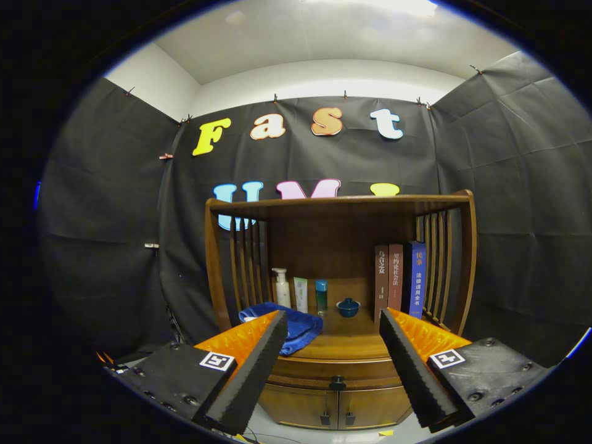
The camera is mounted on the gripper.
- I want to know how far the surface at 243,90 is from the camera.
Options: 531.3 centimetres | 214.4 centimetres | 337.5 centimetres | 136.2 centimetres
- 136.2 centimetres
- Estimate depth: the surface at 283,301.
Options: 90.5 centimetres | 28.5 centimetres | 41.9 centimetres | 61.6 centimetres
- 61.6 centimetres
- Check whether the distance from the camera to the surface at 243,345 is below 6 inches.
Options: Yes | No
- Yes
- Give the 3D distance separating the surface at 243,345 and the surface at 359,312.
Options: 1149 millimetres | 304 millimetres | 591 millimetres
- 591 millimetres
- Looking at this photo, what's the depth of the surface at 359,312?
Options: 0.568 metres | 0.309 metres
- 0.568 metres
